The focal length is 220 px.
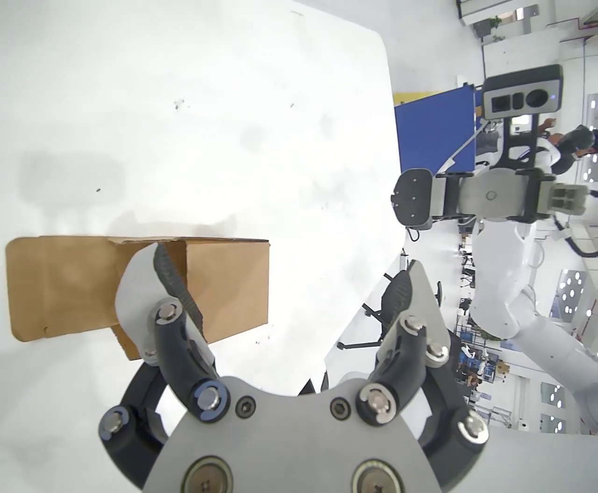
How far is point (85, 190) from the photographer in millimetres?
169

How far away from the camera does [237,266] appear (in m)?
0.186

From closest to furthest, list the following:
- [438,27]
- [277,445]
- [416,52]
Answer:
[277,445] → [416,52] → [438,27]

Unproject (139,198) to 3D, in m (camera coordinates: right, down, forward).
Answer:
(-0.138, -0.049, 0.198)

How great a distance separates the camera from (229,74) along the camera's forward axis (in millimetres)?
253

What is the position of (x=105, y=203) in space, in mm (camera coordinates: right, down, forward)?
(-155, -41, 179)

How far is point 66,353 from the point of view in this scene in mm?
163

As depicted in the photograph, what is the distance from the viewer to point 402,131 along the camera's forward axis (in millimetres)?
1356

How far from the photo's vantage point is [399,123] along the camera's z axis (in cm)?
135.4

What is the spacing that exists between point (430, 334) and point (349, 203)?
415 millimetres

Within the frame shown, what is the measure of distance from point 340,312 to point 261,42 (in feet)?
1.567

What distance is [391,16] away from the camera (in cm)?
213.0

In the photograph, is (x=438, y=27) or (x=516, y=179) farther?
(x=438, y=27)

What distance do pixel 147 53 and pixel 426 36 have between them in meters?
4.457

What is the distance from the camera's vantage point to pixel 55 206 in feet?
0.512

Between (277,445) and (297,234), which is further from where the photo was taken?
(297,234)

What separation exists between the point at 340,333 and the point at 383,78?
0.635 metres
